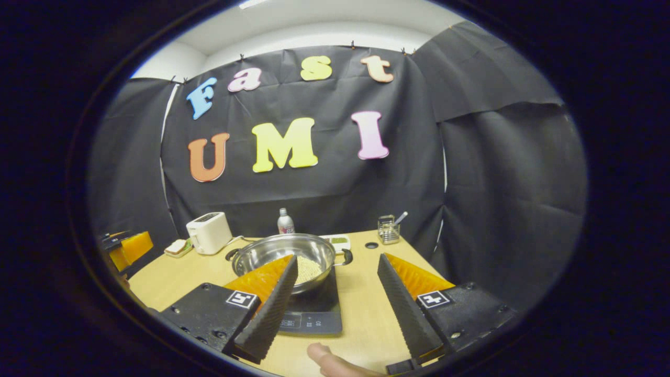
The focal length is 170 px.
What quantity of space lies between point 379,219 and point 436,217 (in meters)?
0.509

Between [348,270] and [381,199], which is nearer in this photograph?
[348,270]

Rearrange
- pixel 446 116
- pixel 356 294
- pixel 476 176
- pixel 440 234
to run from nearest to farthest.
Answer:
1. pixel 356 294
2. pixel 476 176
3. pixel 446 116
4. pixel 440 234

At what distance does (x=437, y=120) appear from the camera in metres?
0.829

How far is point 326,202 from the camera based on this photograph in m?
0.894

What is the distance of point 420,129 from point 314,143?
0.638 m

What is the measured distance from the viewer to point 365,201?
91.4 centimetres

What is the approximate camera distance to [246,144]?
826 millimetres

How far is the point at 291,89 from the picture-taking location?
0.811 m

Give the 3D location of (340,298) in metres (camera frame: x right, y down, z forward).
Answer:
(0.011, 0.289, 0.338)

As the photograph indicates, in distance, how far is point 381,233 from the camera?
661 millimetres

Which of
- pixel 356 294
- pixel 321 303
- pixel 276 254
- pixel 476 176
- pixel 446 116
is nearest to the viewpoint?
pixel 321 303

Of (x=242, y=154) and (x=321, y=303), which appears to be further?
(x=242, y=154)

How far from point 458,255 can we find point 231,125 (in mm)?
1621

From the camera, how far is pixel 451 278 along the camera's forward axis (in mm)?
773

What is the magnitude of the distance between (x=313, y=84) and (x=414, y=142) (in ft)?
2.391

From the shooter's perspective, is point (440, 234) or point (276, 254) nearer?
point (276, 254)

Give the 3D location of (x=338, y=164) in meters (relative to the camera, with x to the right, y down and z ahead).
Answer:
(0.016, -0.170, 0.876)

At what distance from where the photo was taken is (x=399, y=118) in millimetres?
866

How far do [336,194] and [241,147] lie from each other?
626 millimetres

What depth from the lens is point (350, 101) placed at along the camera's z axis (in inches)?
32.95

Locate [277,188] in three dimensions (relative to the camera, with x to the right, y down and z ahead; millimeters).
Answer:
(-316, -28, 872)

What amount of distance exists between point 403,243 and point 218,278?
2.271 feet
